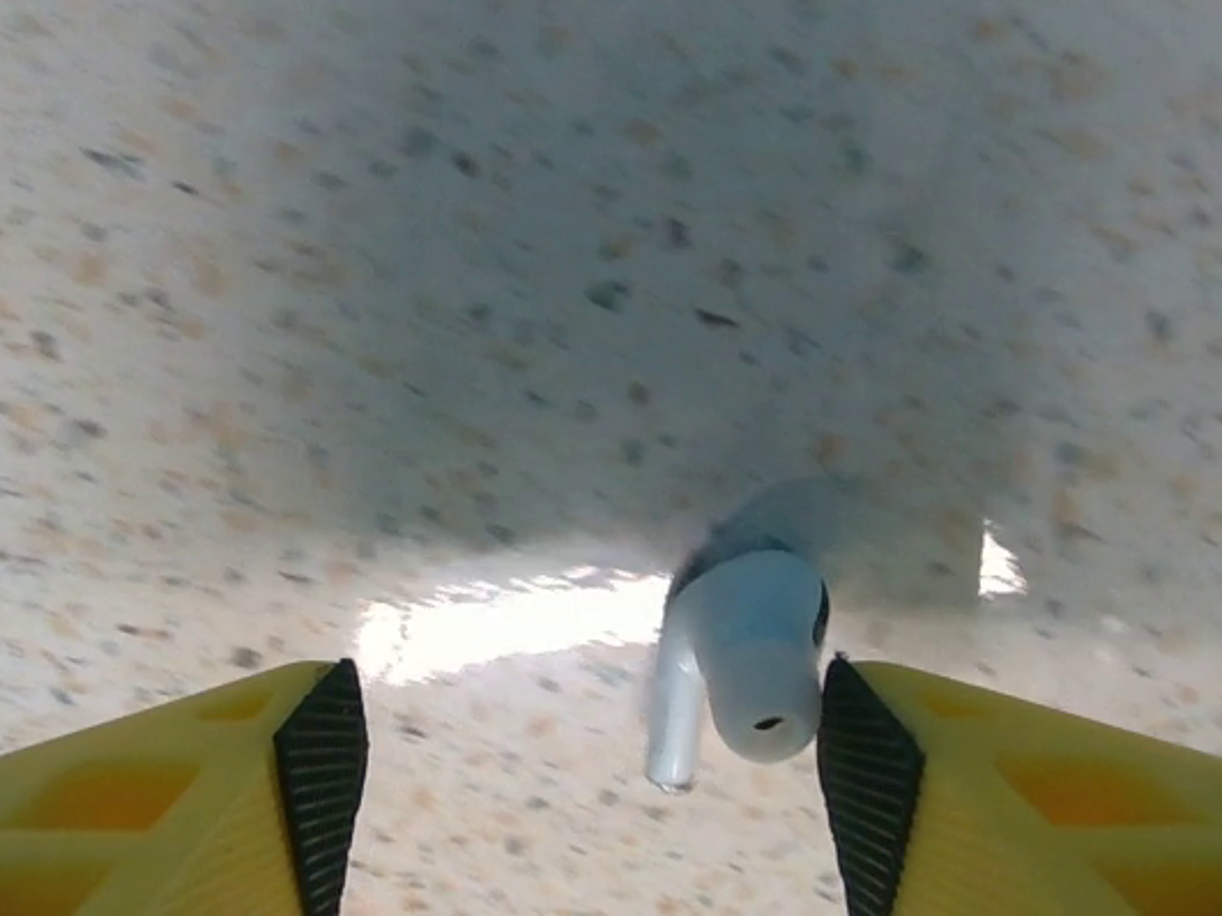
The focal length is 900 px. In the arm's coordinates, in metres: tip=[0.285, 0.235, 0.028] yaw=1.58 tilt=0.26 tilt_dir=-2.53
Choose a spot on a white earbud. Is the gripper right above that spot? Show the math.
White earbud: pixel (739, 652)
Spot straight below the gripper: (611, 618)
Error right in the image ~ 0.015 m
Error up in the image ~ 0.004 m
Image right, in the arm's axes = (cos(yaw), sin(yaw)) = (cos(1.58), sin(1.58)) = (-0.009, 1.000)
Image up, in the arm's axes = (-sin(yaw), cos(yaw)) = (-1.000, -0.009)
Move = error right * image right + error up * image up = 0.015 * (-0.009, 1.000) + 0.004 * (-1.000, -0.009) = (-0.004, 0.015) m
New position = tip + move = (0.285, 0.235) + (-0.004, 0.015) = (0.281, 0.250) m
Length of the move = sqrt((-0.004)**2 + 0.015**2) = 0.016 m
Lined up (within 0.02 m)? 0.016 < 0.02, so yes
